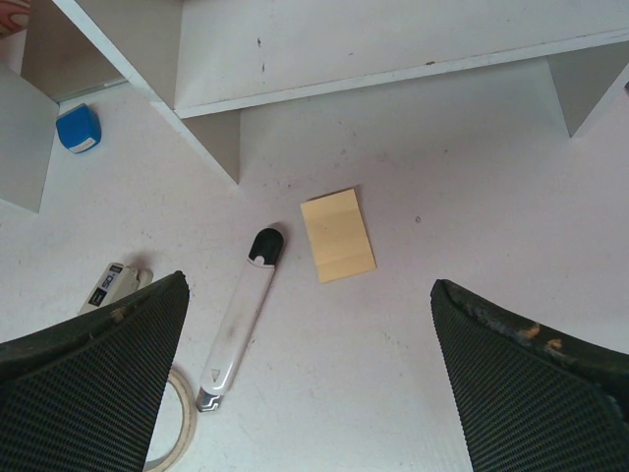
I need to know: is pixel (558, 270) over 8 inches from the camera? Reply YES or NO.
YES.

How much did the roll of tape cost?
Can't tell from the photo.

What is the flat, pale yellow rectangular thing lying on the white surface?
It looks like a pad of sticky notes.

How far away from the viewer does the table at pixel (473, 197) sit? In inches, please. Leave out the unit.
13.4

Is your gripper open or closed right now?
My gripper is open, with a wide gap between its two fingers.

